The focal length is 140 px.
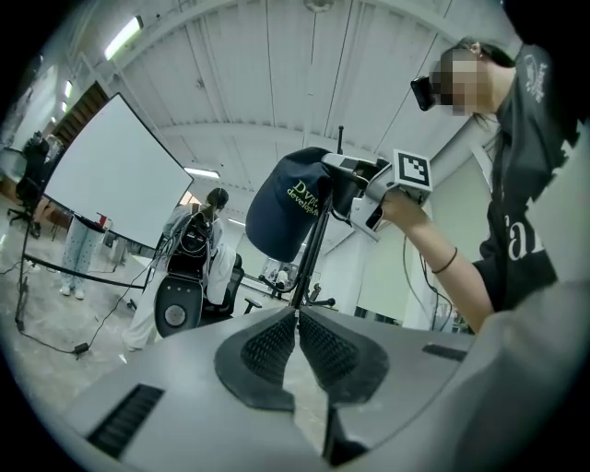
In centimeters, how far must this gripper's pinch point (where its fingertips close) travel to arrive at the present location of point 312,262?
35.5

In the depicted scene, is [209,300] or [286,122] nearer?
[209,300]

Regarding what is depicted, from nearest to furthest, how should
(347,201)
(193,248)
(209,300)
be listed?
(347,201) → (193,248) → (209,300)

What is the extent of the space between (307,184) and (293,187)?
0.081 ft

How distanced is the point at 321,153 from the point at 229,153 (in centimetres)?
307.8

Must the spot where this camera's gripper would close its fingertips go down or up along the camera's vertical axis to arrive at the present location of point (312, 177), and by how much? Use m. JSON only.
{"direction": "up", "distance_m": 0.157}

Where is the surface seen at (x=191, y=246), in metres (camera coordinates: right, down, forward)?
(-0.720, 0.068, 0.813)

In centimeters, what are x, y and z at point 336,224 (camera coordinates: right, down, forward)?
(107.1, -33.4, 373.8)

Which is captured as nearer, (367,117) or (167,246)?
(167,246)

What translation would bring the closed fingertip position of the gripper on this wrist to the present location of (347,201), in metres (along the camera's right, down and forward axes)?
(0.091, -0.123, 0.153)

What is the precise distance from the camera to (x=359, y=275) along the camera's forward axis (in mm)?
2866

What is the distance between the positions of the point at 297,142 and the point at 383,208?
6.449 feet

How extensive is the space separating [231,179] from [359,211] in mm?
3936

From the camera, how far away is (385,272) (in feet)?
6.98

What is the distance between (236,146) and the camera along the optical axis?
2.24 metres

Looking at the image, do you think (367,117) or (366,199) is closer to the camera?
(366,199)

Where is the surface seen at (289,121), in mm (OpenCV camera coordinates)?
(-100, -1600, 1599)

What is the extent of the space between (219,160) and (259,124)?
1.57 metres

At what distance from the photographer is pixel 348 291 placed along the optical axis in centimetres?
282.8

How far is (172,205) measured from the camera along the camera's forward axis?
1.18 m

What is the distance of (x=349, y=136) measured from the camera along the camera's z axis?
156.9 cm

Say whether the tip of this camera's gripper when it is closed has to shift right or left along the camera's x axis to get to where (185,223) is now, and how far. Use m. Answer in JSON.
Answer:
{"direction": "left", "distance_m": 0.775}

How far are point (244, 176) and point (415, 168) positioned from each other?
11.673 ft

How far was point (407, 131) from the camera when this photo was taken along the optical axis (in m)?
1.16

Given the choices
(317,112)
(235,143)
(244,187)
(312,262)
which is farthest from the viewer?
(244,187)

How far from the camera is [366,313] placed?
96.12 inches

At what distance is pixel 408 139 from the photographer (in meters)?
1.25
